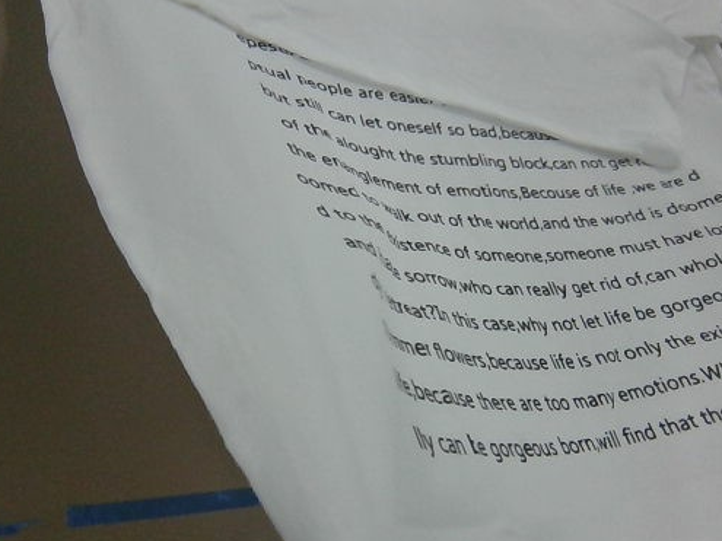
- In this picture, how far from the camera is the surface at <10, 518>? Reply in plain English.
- Close to 30.8 cm.
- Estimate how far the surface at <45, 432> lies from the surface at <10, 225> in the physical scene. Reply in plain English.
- It's about 10.7 cm.
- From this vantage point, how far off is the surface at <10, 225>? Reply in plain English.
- It's roughly 34.1 cm from the lens.
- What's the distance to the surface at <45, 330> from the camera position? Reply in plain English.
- Close to 33.4 cm.
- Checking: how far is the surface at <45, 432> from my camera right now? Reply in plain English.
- I'd estimate 32.3 cm.
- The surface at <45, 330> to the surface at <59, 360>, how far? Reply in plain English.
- Straight line: 1.7 cm.
